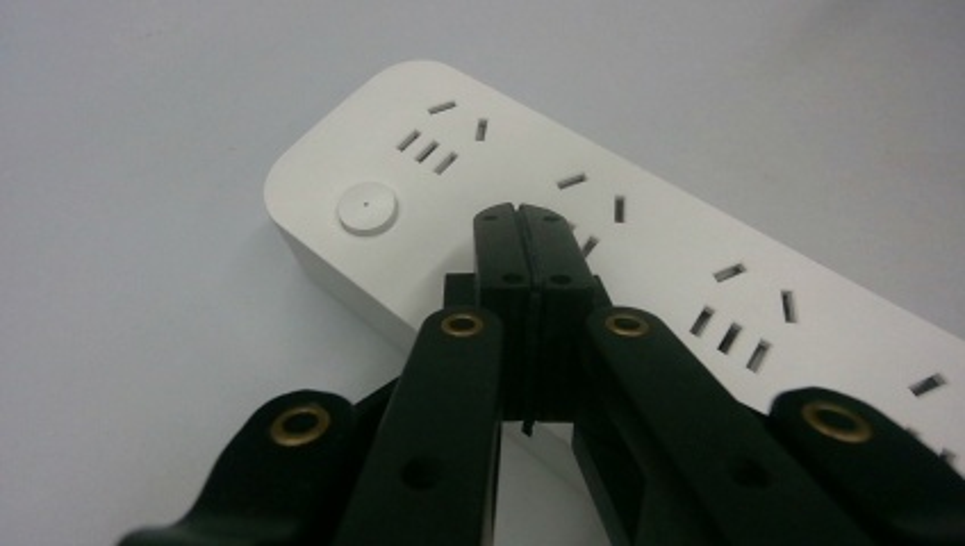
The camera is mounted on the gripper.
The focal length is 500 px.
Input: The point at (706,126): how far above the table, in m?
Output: 0.000
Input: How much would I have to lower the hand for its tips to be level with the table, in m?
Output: 0.037
